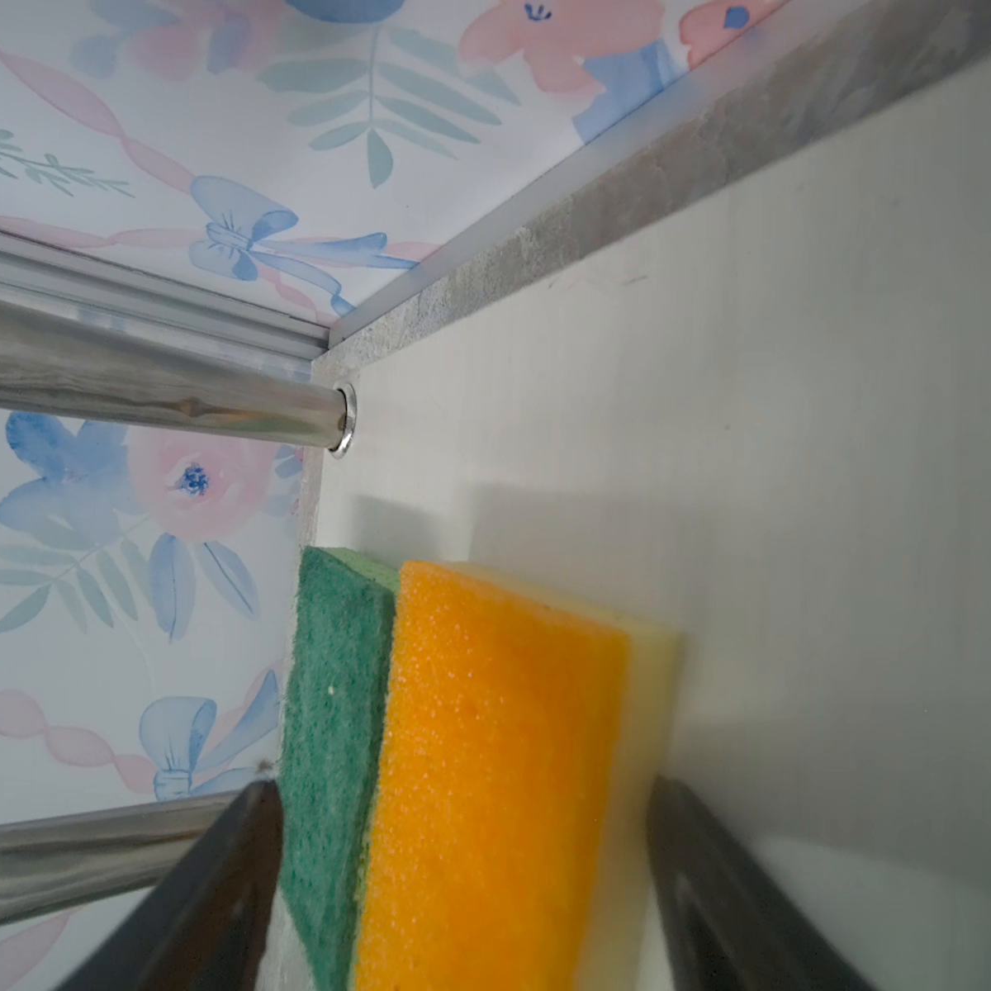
Question: The arm nudges the yellow sponge at (x=531, y=683) directly toward the dark green sponge at (x=333, y=727). In which image direction does the yellow sponge at (x=531, y=683) move, right or left?
Answer: left

Question: If a tool must reach the yellow sponge at (x=531, y=683) from the side not facing the dark green sponge at (x=333, y=727), is that left or right, from the camera's view?
Answer: right

